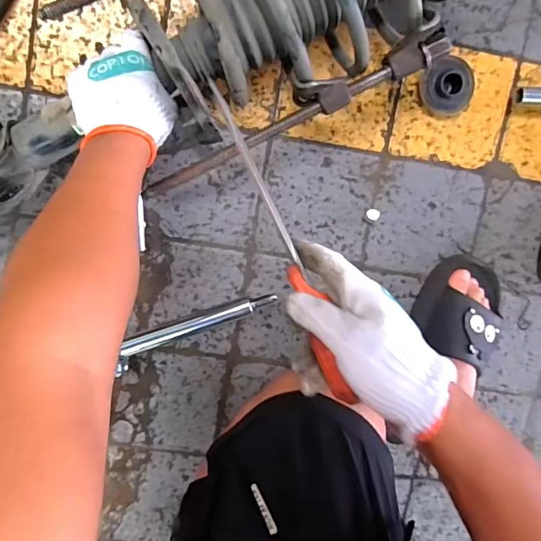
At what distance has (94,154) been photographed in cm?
37.4

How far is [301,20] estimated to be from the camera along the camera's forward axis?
45.6 centimetres

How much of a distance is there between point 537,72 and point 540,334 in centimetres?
36.8

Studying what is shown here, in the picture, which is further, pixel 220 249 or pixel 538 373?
pixel 538 373

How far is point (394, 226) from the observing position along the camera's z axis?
2.111 feet

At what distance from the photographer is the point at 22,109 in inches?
21.45

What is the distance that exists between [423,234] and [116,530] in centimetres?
61.7

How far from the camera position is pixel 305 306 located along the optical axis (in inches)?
14.34

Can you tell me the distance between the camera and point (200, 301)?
62.9cm

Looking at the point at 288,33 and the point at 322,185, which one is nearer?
the point at 288,33

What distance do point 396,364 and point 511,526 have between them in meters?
0.11

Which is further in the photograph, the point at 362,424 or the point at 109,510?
the point at 109,510

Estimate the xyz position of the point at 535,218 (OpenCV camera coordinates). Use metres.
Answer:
(0.367, -0.076, 0.667)

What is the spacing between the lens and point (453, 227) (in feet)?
2.15

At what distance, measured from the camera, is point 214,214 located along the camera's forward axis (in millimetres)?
604

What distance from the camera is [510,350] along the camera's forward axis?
27.74 inches

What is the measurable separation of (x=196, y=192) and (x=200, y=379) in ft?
0.87

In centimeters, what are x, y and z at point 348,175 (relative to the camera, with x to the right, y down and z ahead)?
(10.1, -13.0, 61.9)

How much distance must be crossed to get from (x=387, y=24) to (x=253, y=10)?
192 millimetres

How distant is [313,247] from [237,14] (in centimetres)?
25.0

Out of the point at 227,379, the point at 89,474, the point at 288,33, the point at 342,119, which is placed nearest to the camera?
the point at 89,474

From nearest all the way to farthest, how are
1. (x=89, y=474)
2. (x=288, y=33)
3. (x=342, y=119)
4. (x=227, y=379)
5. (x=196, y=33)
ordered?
(x=89, y=474)
(x=288, y=33)
(x=196, y=33)
(x=342, y=119)
(x=227, y=379)

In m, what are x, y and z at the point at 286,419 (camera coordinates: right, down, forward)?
(0.012, 0.127, 0.411)
